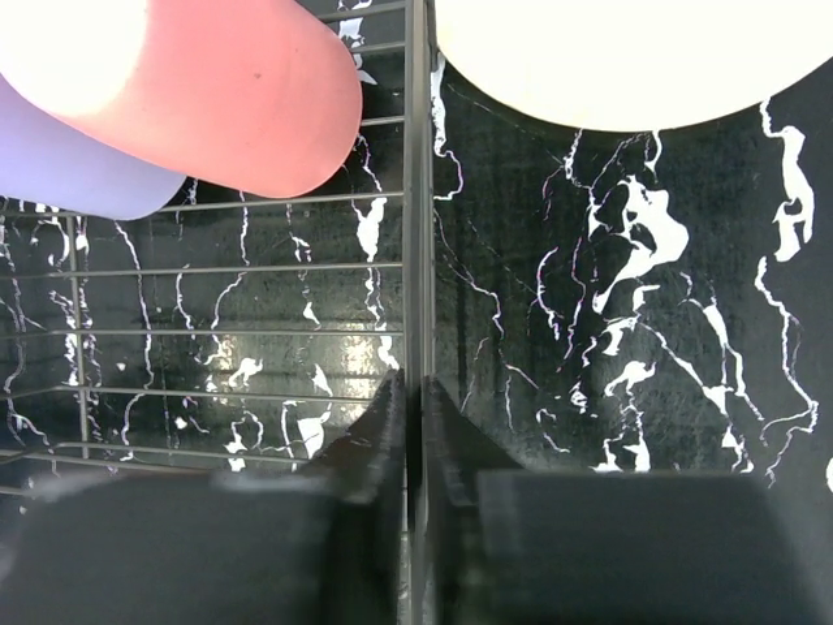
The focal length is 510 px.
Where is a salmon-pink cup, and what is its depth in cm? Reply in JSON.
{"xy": [232, 94], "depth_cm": 14.7}
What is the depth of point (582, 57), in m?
0.207
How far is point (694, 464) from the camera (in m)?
0.219
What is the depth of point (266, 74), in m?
0.153
